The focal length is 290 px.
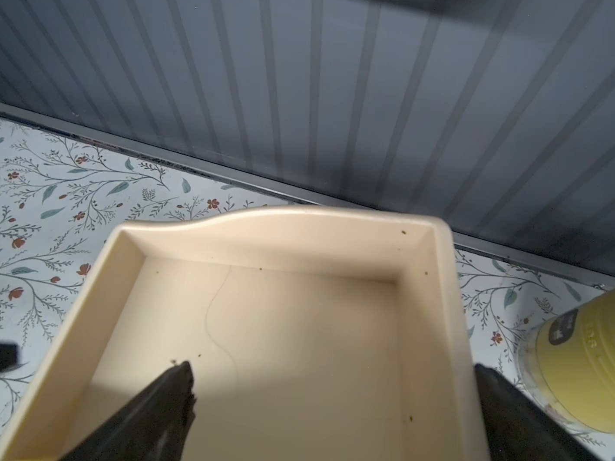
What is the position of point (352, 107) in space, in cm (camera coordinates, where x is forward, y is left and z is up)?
(36.4, -5.9, 14.7)

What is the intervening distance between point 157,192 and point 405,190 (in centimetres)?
38.9

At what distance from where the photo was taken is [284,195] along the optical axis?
481 millimetres

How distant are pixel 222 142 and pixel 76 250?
0.248 m

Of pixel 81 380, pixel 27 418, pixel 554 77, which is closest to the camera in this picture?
pixel 27 418

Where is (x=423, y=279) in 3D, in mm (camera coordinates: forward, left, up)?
(126, -52, -20)

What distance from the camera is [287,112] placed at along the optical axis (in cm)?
40.6

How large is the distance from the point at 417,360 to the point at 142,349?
0.140 meters

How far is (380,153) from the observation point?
1.334ft

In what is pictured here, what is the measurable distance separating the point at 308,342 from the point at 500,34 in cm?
30.3

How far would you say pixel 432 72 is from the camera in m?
0.297

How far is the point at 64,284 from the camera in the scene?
1.346 ft

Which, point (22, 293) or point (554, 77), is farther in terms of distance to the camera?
point (22, 293)

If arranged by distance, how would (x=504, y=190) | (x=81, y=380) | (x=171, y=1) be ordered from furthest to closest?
1. (x=504, y=190)
2. (x=171, y=1)
3. (x=81, y=380)

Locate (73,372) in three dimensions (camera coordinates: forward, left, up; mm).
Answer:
(151, 109, -62)

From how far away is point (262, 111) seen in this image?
42.3 centimetres

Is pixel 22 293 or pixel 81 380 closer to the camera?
pixel 81 380

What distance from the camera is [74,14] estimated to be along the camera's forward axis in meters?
0.401

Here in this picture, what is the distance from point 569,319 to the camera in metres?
0.293

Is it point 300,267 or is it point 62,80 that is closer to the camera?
point 300,267

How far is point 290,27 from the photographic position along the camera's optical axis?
1.032 feet

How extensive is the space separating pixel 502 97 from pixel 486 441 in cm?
32.3

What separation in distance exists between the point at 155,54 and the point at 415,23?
0.341 metres
